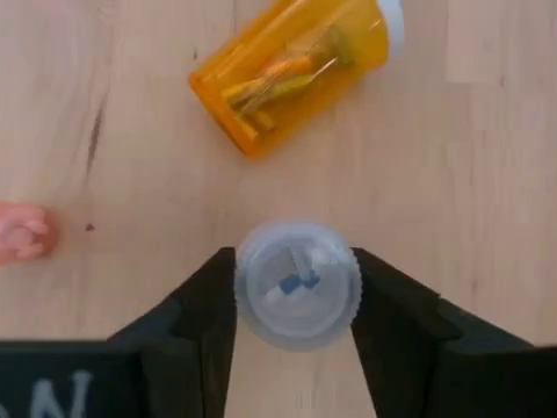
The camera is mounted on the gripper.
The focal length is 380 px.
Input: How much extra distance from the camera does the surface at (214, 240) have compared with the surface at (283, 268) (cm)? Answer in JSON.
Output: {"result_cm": 5.6}
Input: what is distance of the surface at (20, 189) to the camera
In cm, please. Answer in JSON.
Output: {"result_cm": 14.0}
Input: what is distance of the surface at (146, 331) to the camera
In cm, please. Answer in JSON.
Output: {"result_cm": 6.1}
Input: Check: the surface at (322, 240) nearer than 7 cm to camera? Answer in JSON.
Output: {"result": false}
